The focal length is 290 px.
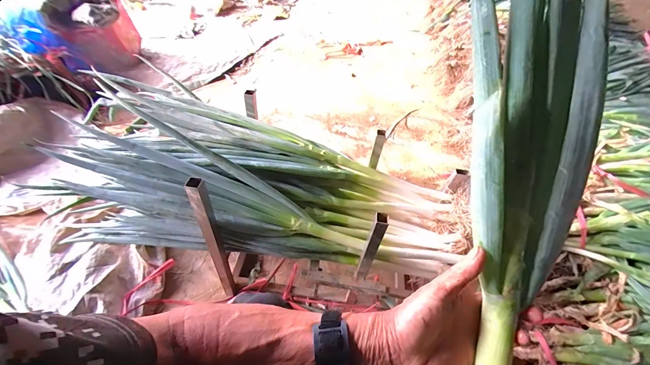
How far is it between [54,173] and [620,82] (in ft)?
7.901

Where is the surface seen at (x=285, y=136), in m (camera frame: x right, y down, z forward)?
(-0.108, -0.126, 0.778)

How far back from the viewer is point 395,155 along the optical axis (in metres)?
1.369

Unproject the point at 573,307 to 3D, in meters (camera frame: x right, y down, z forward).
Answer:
(0.679, 0.343, 0.781)

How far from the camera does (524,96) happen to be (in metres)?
0.311

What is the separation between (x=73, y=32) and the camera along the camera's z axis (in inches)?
54.74

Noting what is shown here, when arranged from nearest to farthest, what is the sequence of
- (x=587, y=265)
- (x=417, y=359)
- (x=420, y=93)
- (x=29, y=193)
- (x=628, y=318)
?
(x=417, y=359) → (x=628, y=318) → (x=587, y=265) → (x=29, y=193) → (x=420, y=93)

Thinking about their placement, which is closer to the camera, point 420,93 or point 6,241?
point 6,241

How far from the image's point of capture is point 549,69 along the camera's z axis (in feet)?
1.050

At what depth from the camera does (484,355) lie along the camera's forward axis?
0.280 m

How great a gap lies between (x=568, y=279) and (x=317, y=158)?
31.55 inches

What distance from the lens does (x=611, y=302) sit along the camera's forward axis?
0.765 meters

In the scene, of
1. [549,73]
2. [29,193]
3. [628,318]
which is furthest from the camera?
[29,193]

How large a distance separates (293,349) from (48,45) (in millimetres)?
1814

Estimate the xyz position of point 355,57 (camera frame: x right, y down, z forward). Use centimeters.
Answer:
(21.8, -90.1, 206.2)

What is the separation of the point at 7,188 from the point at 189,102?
0.824m

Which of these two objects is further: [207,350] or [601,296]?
[601,296]

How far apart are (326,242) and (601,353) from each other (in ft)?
2.321

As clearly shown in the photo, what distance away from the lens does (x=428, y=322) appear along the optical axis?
26.7 centimetres

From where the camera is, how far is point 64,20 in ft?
4.806

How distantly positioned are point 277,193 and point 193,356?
41.6 cm

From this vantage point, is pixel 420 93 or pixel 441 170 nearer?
pixel 441 170

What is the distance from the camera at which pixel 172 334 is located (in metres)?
0.284
